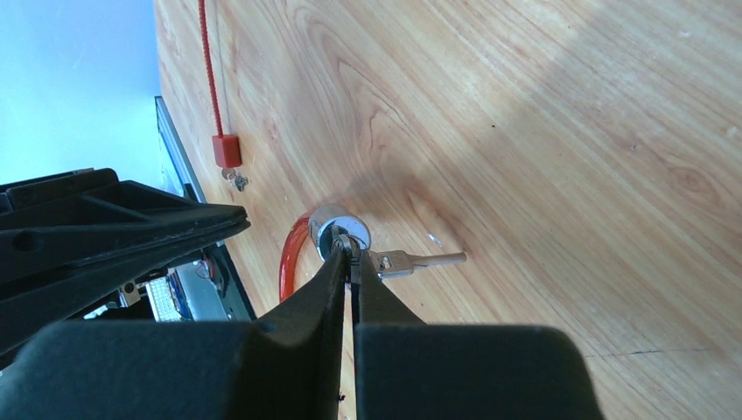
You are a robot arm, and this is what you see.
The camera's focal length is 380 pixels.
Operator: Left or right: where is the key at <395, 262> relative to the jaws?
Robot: right
